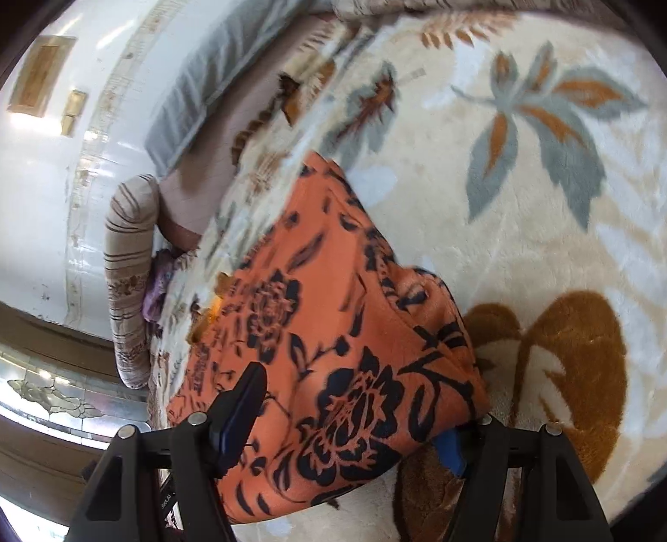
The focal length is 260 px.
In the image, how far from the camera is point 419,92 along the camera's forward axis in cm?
20.2

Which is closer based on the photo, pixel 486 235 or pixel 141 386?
pixel 486 235

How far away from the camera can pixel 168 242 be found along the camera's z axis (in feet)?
2.26

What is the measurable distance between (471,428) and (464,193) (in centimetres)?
12.9

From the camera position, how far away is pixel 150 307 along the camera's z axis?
25.38 inches

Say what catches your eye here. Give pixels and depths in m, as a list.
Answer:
- fluffy cream blanket (525, 258): 0.104 m

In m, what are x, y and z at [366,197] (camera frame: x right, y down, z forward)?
(0.026, -0.060, 0.208)

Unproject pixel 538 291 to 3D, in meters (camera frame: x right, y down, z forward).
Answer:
(0.094, 0.007, 0.094)

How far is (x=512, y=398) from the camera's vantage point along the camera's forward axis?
3.41 inches

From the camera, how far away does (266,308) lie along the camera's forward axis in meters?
0.22

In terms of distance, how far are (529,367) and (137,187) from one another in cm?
79.7

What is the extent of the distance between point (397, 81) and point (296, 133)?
0.649 feet

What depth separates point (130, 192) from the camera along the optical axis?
0.51 meters

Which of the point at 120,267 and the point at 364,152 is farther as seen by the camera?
the point at 120,267

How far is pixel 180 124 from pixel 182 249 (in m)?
0.37

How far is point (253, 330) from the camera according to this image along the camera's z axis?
22.0 centimetres

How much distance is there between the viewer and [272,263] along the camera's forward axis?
0.23 meters

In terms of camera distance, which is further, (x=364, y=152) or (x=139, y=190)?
(x=139, y=190)
